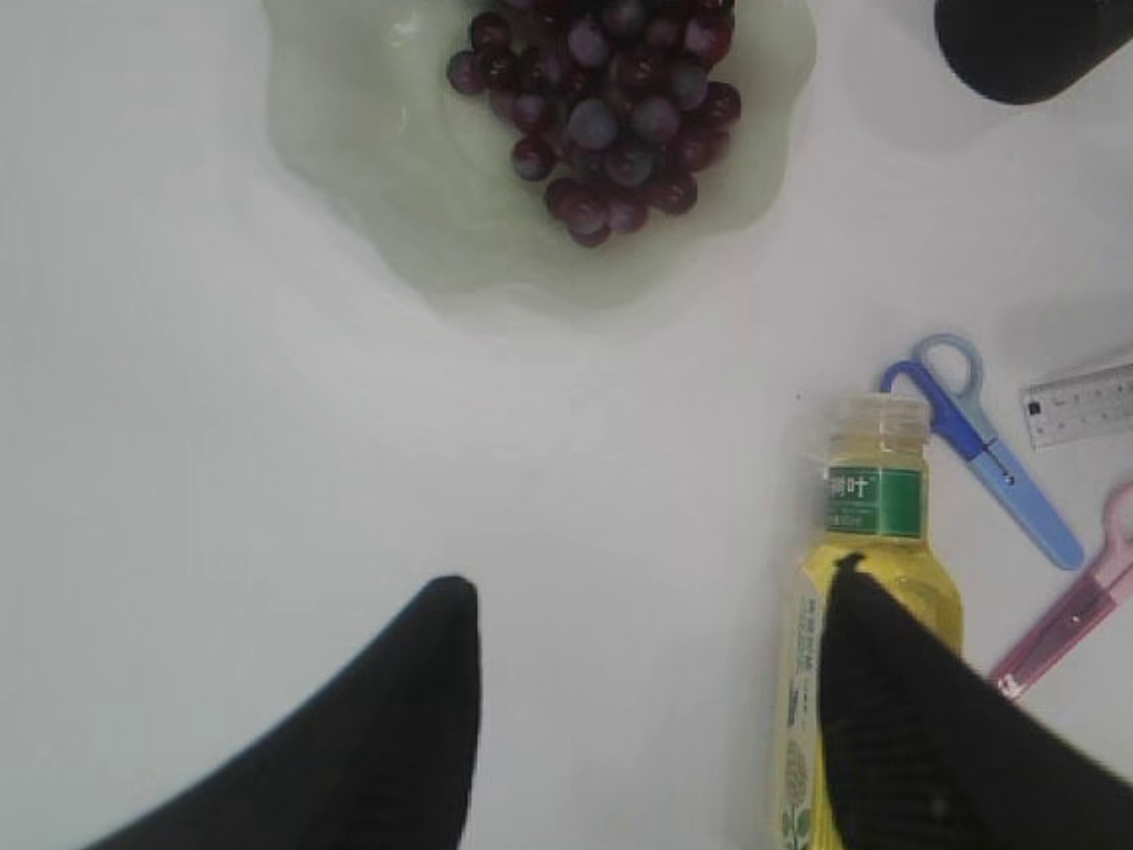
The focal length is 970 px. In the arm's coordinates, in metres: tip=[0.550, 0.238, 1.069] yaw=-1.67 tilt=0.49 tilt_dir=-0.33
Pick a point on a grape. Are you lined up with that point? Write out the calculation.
Grape: pixel (591, 127)
Going straight down, the gripper lands at: (555, 538)
Error right in the image ~ 0.007 m
Error up in the image ~ 0.159 m
Image right, in the arm's axes = (cos(yaw), sin(yaw)) = (cos(-1.67), sin(-1.67)) = (-0.099, -0.995)
Image up, in the arm's axes = (-sin(yaw), cos(yaw)) = (0.995, -0.099)
Move = error right * image right + error up * image up = 0.007 * (-0.099, -0.995) + 0.159 * (0.995, -0.099) = (0.158, -0.023) m
Target = tip + move = (0.550, 0.238) + (0.158, -0.023) = (0.708, 0.215) m
Length of the move = sqrt(0.158**2 + (-0.023)**2) = 0.160 m
Lined up (within 0.02 m)? 0.160 >= 0.02, so no
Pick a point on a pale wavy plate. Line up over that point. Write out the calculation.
Pale wavy plate: pixel (367, 121)
Going straight down, the gripper lands at: (555, 538)
Error right in the image ~ -0.084 m
Error up in the image ~ 0.175 m
Image right, in the arm's axes = (cos(yaw), sin(yaw)) = (cos(-1.67), sin(-1.67)) = (-0.099, -0.995)
Image up, in the arm's axes = (-sin(yaw), cos(yaw)) = (0.995, -0.099)
Move = error right * image right + error up * image up = -0.084 * (-0.099, -0.995) + 0.175 * (0.995, -0.099) = (0.182, 0.066) m
Target = tip + move = (0.550, 0.238) + (0.182, 0.066) = (0.732, 0.304) m
Length of the move = sqrt(0.182**2 + 0.066**2) = 0.194 m
Already lined up (within 0.02 m)? 0.194 >= 0.02, so no
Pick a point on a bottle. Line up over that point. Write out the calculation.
Bottle: pixel (878, 470)
Going straight down, the gripper lands at: (555, 538)
Error right in the image ~ 0.128 m
Error up in the image ~ 0.030 m
Image right, in the arm's axes = (cos(yaw), sin(yaw)) = (cos(-1.67), sin(-1.67)) = (-0.099, -0.995)
Image up, in the arm's axes = (-sin(yaw), cos(yaw)) = (0.995, -0.099)
Move = error right * image right + error up * image up = 0.128 * (-0.099, -0.995) + 0.030 * (0.995, -0.099) = (0.017, -0.130) m
Target = tip + move = (0.550, 0.238) + (0.017, -0.130) = (0.567, 0.108) m
Length of the move = sqrt(0.017**2 + (-0.130)**2) = 0.131 m
Already lined up (within 0.02 m)? 0.131 >= 0.02, so no
